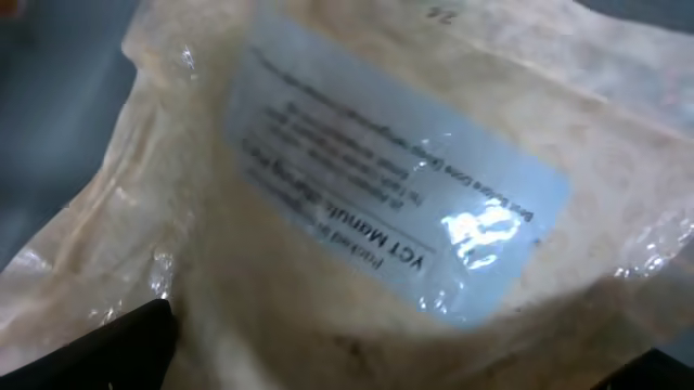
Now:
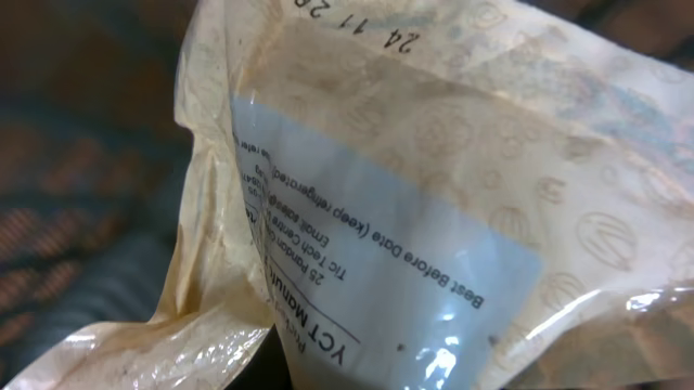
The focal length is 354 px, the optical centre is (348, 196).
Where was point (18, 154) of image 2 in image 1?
out of view
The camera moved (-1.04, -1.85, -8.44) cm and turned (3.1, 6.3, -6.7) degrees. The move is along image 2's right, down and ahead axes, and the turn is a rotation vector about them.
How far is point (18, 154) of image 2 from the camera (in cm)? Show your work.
Match in image 1: out of view, so can't triangulate
Depth: about 22.5 cm
